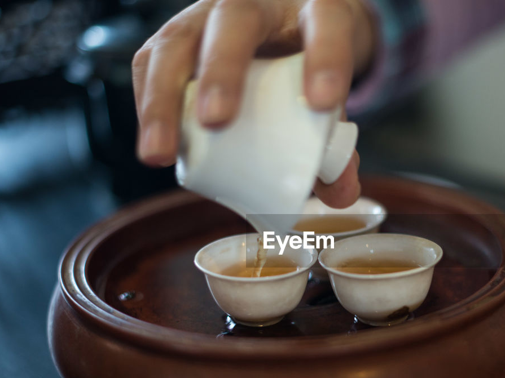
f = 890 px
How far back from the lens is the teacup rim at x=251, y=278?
17.8 inches
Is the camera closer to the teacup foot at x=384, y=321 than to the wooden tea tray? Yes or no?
No
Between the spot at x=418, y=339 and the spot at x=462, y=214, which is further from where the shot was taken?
The spot at x=462, y=214
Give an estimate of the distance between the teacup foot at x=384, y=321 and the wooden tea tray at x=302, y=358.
3.0 inches
